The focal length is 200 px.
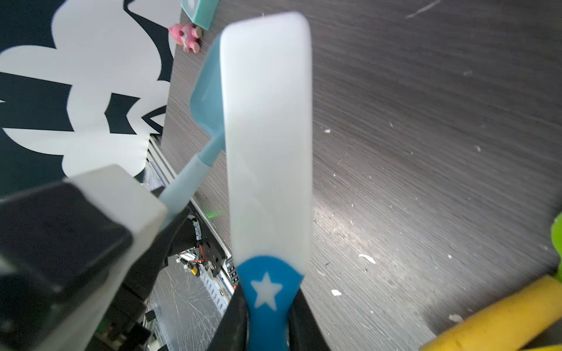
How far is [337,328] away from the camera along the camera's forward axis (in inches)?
9.26

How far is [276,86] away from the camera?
6.3 cm

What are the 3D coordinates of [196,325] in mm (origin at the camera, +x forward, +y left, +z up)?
(469, 176, -330)

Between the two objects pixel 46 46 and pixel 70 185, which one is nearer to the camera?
pixel 70 185

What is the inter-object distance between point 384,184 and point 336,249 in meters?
0.09

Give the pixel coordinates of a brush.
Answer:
(267,136)

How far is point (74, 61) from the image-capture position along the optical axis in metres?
0.38

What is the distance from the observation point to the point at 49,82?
0.37m

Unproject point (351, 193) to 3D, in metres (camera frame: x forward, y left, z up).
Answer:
(0.210, -0.086, -0.017)

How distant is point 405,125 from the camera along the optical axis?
173 mm

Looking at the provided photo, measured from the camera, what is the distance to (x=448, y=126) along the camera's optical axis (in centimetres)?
15.5

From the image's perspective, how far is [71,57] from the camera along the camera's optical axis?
0.37 metres

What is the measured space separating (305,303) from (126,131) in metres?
0.60

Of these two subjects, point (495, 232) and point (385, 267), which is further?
point (385, 267)

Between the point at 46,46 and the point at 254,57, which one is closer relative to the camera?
the point at 254,57

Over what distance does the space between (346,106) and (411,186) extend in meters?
0.09

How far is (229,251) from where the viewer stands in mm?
363
